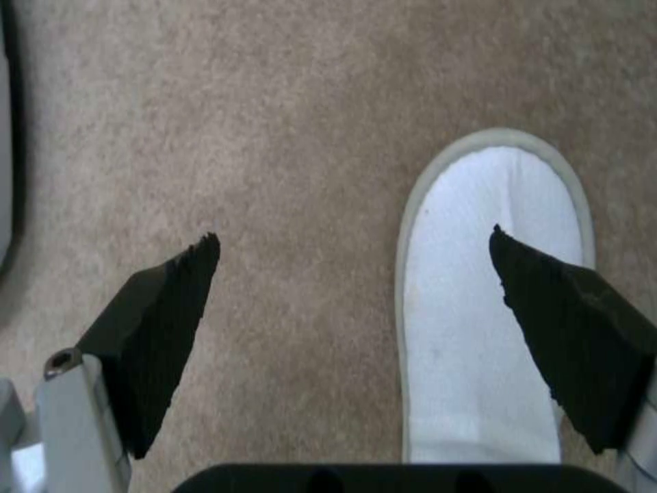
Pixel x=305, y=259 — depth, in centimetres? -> Approximately 26.2cm
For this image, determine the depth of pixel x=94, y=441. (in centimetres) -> Approximately 6.1cm
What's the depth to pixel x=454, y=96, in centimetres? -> Approximately 21.1cm
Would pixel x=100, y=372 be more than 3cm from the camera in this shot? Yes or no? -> Yes
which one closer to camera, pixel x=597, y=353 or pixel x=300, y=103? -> Pixel x=597, y=353
